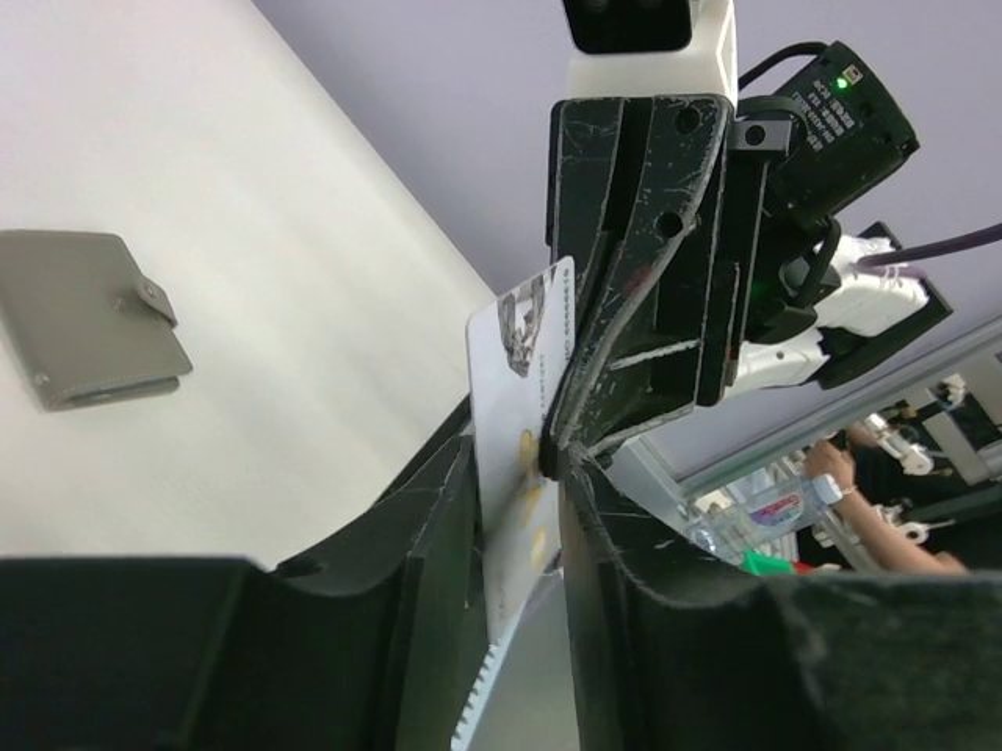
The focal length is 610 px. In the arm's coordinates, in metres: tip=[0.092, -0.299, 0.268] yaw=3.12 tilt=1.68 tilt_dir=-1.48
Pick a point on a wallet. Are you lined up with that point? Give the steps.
Wallet: pixel (86, 323)
Spot straight below the gripper: (512, 455)
Gap right in the picture ≈ -0.116 m
Gap up in the picture ≈ 0.175 m
Picture right, in the arm's axes = (cos(yaw), sin(yaw)) = (cos(3.12), sin(3.12)) = (-1.000, 0.022)
Picture up, in the arm's axes = (-sin(yaw), cos(yaw)) = (-0.022, -1.000)
Move = gap right · picture right + gap up · picture up = -0.116 · (-1.000, 0.022) + 0.175 · (-0.022, -1.000) = (0.112, -0.178) m
New position = tip + move = (0.092, -0.299) + (0.112, -0.178) = (0.204, -0.477) m
Length of the move = √(0.112² + (-0.178)²) = 0.210 m
Lined up (within 0.02 m)? 0.210 ≥ 0.02, so no
